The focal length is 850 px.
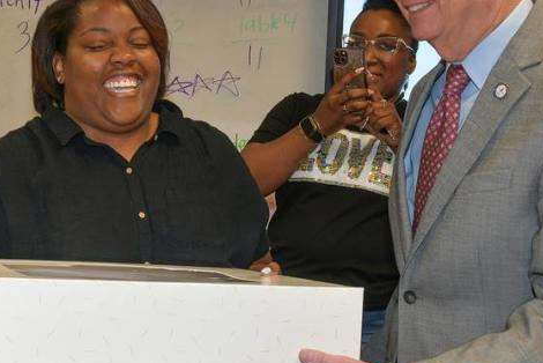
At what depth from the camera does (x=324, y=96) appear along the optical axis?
2.07 meters

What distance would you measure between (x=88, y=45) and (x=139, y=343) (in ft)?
2.20

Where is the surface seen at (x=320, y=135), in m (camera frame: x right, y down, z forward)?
(0.12, -0.11, 2.04)

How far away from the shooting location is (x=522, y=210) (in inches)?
45.7

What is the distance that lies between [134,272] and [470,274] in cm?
48

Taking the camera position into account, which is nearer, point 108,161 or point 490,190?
point 490,190

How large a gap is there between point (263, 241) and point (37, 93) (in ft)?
1.73

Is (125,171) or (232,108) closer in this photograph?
(125,171)

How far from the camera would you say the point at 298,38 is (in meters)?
2.63

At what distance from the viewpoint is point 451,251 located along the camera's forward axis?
1.21m

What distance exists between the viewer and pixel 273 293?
1.12 m

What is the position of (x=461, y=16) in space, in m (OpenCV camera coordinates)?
(0.29, -0.25, 1.28)

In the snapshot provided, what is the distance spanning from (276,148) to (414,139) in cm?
63

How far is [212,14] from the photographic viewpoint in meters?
2.67

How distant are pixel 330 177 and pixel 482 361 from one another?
998mm

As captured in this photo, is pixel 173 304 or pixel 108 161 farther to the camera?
pixel 108 161

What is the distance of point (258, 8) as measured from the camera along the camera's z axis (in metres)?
2.64

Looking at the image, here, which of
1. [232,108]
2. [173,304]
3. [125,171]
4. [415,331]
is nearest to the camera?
[173,304]

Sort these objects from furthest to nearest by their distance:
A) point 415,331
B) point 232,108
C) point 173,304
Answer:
point 232,108
point 415,331
point 173,304

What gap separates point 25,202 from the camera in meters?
1.43

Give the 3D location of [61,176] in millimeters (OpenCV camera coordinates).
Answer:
(-364, -9, 1465)

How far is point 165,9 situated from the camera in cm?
271

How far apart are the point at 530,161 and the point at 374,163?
945 millimetres
